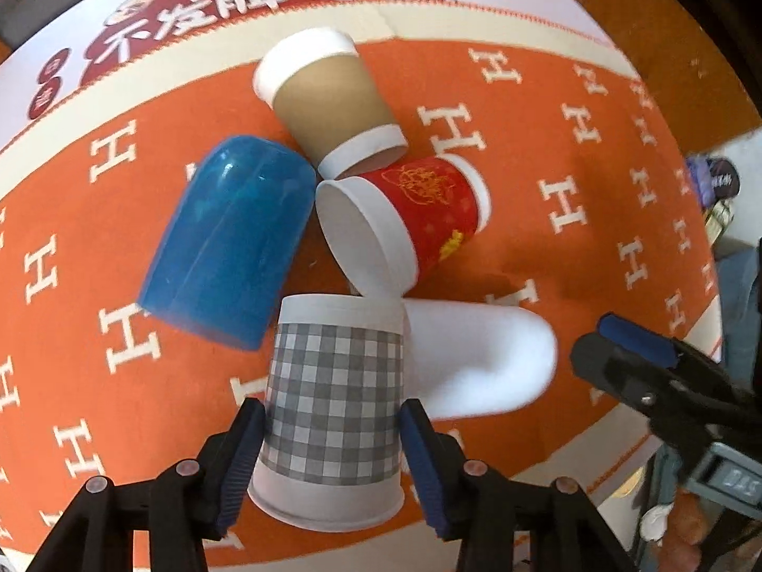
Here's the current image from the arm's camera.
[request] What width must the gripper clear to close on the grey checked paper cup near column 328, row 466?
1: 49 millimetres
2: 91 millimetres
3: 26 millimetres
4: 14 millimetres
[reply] 1
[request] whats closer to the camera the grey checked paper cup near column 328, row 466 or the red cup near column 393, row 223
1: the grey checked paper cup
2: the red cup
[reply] 1
